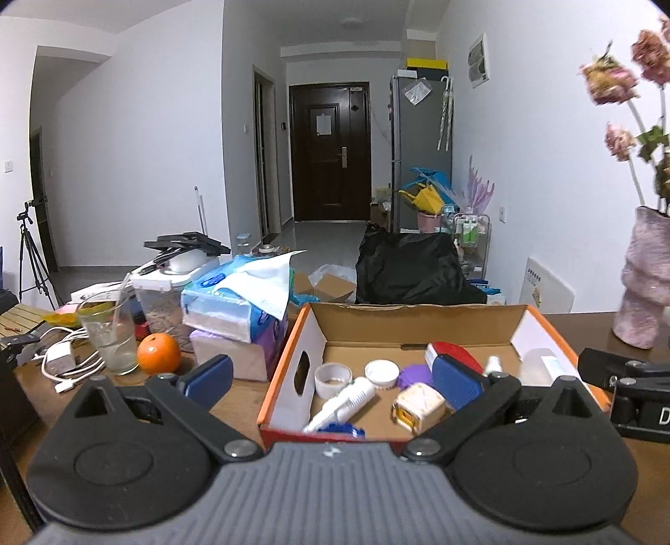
> distance camera the point at (501, 177)
Measure in m. Tell me briefly.
The point at (501, 177) is at a depth of 1.61 meters.
> Which object, the point at (578, 412) or the point at (579, 182), has more distance to the camera? Use a full sentence.
Comparing the point at (579, 182) and the point at (578, 412), the more distant object is the point at (579, 182).
> At what distance from the camera does the point at (126, 257) appear in m? Use a full sentence.
The distance from the camera to the point at (126, 257) is 2.78 meters.
> Range to the point at (292, 68) in m? Use a full sentence.
The camera is separated from the point at (292, 68) by 3.84 meters.
> The point at (331, 278) — depth in m? Use a full sentence.
The distance from the camera to the point at (331, 278) is 2.01 meters.
> So how far is the point at (501, 177) from the point at (579, 182) in m? Use a full sentence.
The straight-line distance between the point at (501, 177) and the point at (579, 182) is 0.80 meters.
